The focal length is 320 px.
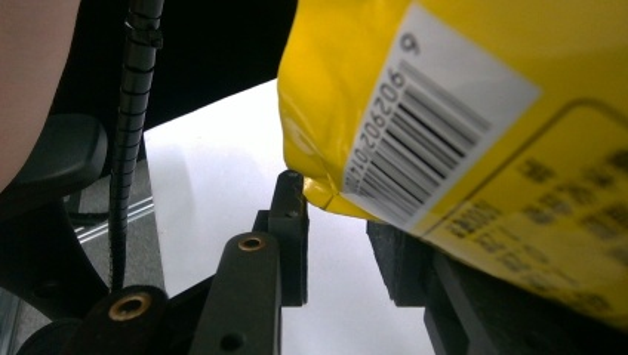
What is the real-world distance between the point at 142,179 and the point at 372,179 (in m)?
1.390

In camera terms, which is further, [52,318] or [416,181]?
[52,318]

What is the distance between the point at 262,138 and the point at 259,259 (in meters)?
0.273

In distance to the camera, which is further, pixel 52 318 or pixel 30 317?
pixel 30 317

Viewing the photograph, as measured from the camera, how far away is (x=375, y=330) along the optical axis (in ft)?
0.643

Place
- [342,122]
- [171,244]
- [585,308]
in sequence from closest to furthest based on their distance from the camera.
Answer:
[585,308] < [342,122] < [171,244]

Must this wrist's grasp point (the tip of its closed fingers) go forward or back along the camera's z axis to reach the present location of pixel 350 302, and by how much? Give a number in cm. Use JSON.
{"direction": "forward", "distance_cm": 9.8}

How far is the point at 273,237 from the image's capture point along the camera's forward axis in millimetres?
74

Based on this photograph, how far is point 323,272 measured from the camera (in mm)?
227

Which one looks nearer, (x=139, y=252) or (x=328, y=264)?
(x=328, y=264)

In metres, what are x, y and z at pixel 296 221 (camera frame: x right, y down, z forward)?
(-0.004, 0.011, 0.079)

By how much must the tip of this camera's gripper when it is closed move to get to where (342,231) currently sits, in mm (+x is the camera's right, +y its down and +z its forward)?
(14, 35, 133)

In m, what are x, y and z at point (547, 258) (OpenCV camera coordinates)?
(0.045, 0.016, 0.062)

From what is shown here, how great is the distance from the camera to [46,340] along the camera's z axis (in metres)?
0.235

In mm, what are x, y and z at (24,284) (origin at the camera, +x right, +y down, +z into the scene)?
(-267, 100, 296)

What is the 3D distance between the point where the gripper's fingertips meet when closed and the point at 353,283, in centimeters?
12.6

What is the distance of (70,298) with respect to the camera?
12.67 inches

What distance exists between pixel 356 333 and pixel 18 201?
0.235m

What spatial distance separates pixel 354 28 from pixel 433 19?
1.2cm

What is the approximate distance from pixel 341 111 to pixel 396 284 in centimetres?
4.6

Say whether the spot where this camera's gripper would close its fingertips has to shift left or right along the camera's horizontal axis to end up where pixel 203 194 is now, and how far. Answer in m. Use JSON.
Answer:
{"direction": "left", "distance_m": 0.109}

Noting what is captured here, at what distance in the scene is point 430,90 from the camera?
0.042m

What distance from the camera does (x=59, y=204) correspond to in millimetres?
279

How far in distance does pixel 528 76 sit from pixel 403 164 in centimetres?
2.7

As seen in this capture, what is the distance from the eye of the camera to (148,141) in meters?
0.358

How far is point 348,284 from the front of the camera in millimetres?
218

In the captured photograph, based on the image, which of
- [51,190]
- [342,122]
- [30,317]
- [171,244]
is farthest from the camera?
[30,317]
